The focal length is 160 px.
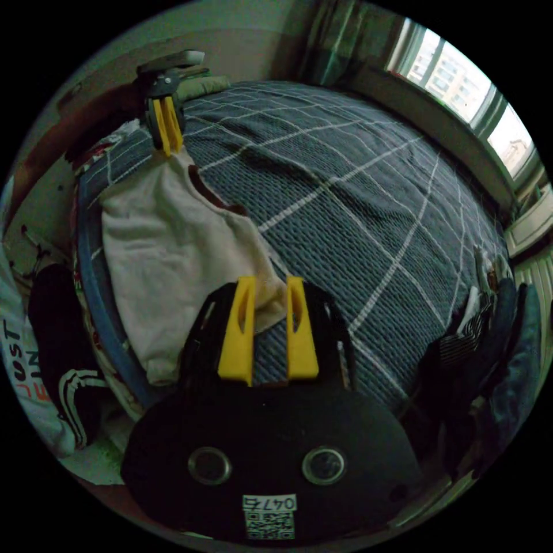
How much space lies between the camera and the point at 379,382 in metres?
0.192

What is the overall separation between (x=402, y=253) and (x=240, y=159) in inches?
15.49

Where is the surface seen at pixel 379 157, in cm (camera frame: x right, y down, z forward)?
(34.4, -40.5, 37.5)

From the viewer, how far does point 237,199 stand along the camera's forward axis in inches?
10.10

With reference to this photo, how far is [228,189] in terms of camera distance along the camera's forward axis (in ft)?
0.864

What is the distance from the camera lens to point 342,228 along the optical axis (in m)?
0.264

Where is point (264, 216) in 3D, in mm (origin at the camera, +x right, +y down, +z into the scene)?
(-18, -105, 252)

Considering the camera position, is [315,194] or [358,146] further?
[358,146]

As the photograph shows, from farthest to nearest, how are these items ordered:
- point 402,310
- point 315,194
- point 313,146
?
1. point 313,146
2. point 315,194
3. point 402,310

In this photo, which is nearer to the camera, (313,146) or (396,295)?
(396,295)

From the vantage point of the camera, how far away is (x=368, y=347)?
0.208m

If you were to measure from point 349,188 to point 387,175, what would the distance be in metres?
0.210

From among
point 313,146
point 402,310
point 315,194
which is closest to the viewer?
point 402,310

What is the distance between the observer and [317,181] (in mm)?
280

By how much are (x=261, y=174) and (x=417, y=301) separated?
0.392 meters

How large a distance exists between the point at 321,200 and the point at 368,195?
0.423ft

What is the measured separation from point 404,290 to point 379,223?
0.141m

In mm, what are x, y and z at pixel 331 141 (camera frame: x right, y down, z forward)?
(165, -410, 357)

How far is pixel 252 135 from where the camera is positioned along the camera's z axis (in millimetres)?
323

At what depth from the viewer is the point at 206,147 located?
29.9cm

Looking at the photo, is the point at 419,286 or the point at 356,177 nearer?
the point at 419,286

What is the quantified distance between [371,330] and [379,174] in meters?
0.413

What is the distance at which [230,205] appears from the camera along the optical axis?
250 mm
